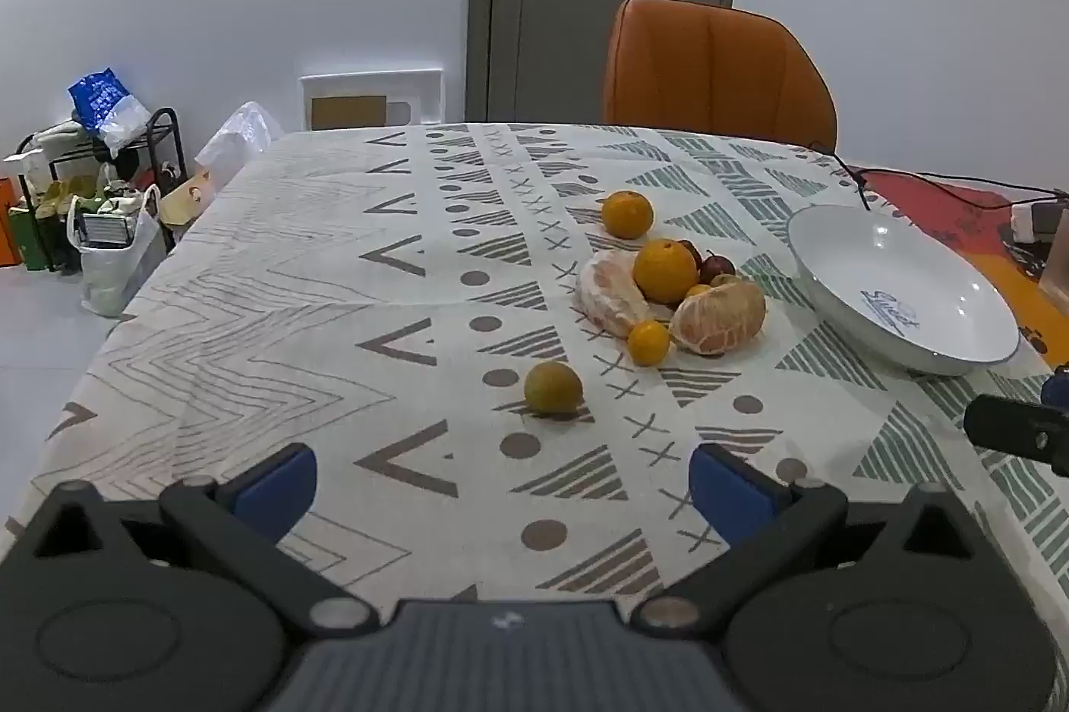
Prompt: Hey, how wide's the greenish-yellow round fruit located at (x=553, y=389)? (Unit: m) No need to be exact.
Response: 0.03 m

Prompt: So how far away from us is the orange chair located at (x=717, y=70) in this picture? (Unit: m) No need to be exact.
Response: 0.88 m

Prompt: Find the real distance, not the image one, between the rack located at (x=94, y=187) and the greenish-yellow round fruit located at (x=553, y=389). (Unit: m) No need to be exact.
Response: 1.95 m

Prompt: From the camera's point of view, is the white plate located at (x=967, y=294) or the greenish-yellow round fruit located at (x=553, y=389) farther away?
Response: The white plate

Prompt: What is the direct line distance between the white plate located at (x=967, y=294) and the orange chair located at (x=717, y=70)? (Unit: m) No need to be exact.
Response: 0.67 m

